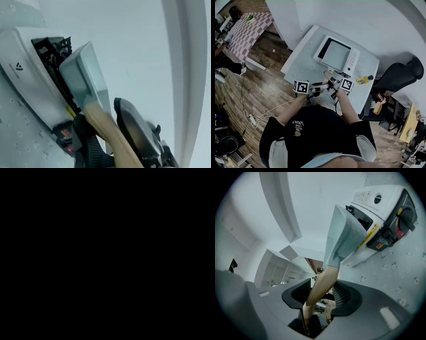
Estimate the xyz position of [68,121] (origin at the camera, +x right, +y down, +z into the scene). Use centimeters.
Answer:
(-7.9, 7.5, 22.9)

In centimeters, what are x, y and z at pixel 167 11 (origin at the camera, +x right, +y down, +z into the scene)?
(30.6, -41.5, 53.3)

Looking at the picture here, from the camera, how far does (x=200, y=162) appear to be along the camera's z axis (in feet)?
3.158

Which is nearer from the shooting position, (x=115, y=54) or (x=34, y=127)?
(x=34, y=127)

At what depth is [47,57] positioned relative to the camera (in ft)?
0.743

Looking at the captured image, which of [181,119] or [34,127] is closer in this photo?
[34,127]

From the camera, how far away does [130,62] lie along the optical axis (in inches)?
24.54

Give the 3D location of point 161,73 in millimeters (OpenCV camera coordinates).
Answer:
(342, -75, 655)

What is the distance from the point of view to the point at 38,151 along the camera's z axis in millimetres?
189

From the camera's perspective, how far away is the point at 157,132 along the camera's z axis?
26.77 inches

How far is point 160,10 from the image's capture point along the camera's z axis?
531mm

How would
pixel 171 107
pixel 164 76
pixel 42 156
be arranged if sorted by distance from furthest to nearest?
1. pixel 171 107
2. pixel 164 76
3. pixel 42 156

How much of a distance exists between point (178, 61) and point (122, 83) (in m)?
0.383

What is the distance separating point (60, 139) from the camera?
0.237m

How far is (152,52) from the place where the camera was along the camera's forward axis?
1.995 ft

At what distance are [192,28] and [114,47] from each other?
1.505 feet

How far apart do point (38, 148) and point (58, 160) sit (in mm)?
59

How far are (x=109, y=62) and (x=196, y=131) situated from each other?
89.8 centimetres

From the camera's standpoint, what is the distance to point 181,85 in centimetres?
69.1

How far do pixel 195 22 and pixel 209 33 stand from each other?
100 millimetres

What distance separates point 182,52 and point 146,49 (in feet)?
0.834

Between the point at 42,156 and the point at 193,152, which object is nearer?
the point at 42,156

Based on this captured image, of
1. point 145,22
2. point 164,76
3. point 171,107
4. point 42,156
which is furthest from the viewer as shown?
point 171,107
